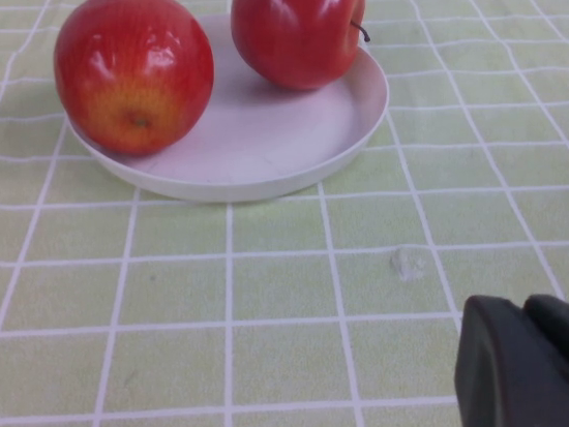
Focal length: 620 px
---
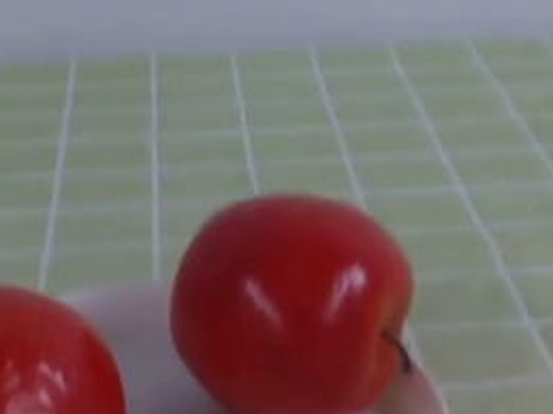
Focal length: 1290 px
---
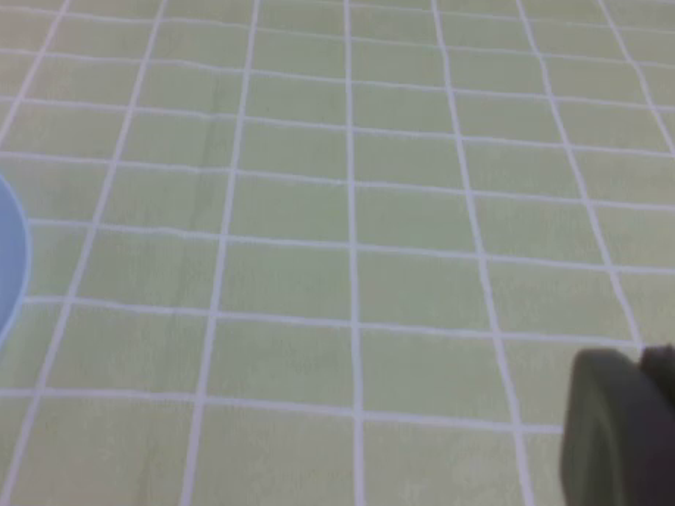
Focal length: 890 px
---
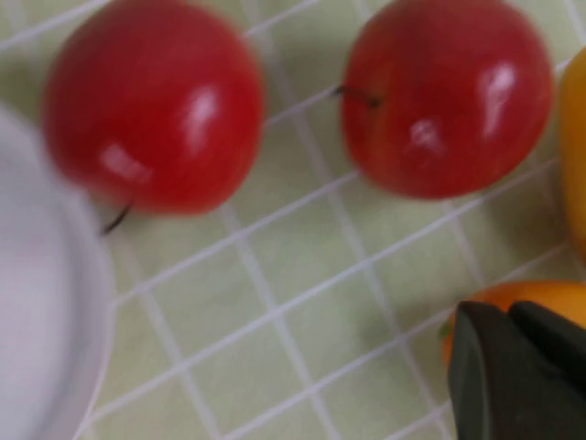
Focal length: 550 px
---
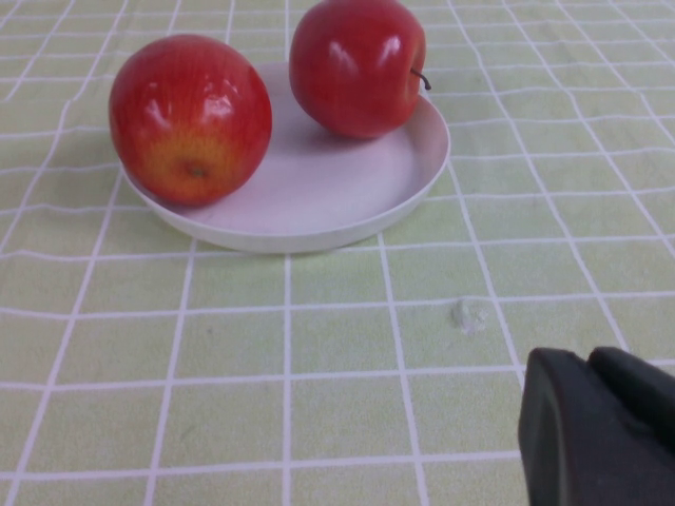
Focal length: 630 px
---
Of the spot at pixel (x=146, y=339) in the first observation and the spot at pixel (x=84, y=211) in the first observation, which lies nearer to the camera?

the spot at pixel (x=146, y=339) in the first observation

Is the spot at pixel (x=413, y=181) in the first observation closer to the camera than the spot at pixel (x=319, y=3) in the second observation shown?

yes

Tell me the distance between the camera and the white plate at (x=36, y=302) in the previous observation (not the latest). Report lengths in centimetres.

about 25.1 centimetres

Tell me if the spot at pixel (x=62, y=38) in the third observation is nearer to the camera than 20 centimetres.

no

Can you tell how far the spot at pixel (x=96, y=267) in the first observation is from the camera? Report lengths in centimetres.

about 29.4 centimetres

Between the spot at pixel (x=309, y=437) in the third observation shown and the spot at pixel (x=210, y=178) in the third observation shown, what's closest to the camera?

the spot at pixel (x=309, y=437) in the third observation shown

